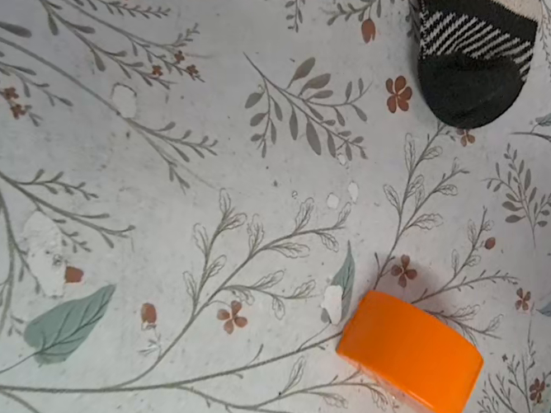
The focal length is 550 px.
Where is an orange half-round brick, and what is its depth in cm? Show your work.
Location: (398, 343)
Opposite edges: (354, 314), (472, 391)
Span in pixels = sqrt((472 - 354)**2 + (391 - 314)**2) = 141 px
Physical span ~ 5.8 cm
Depth = focal length * physical span / span in pixels = 550 * 5.8 / 141 = 22.6 cm
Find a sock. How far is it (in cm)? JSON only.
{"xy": [481, 9], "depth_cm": 26.8}
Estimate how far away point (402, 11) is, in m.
0.263
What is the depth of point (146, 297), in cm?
20.7
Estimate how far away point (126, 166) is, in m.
0.204
